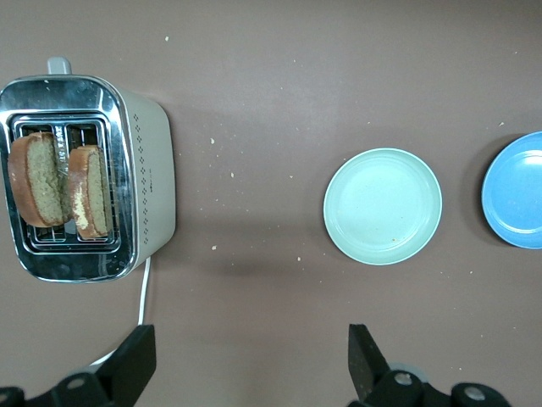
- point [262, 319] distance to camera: 603 millimeters
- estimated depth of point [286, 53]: 528 millimeters
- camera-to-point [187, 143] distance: 552 millimeters
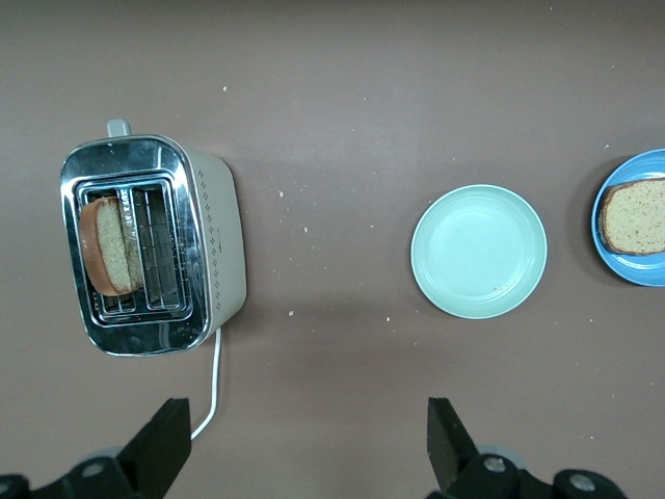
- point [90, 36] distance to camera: 596 millimeters
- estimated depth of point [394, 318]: 626 millimeters
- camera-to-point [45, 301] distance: 646 millimeters
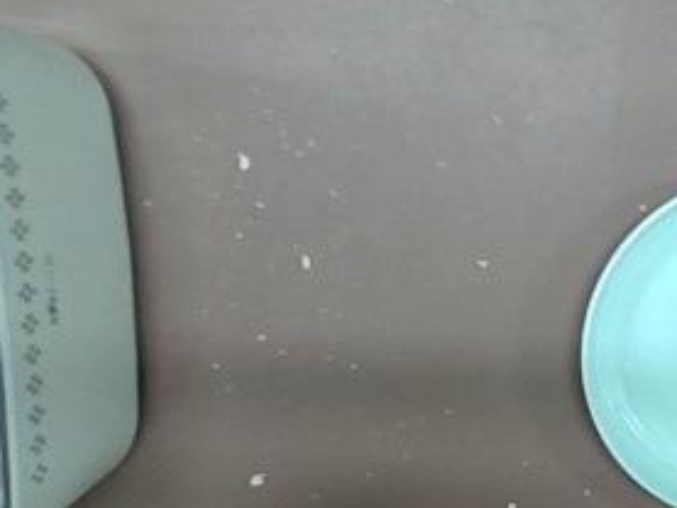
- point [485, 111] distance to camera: 526 millimeters
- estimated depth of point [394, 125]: 533 millimeters
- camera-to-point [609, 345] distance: 517 millimeters
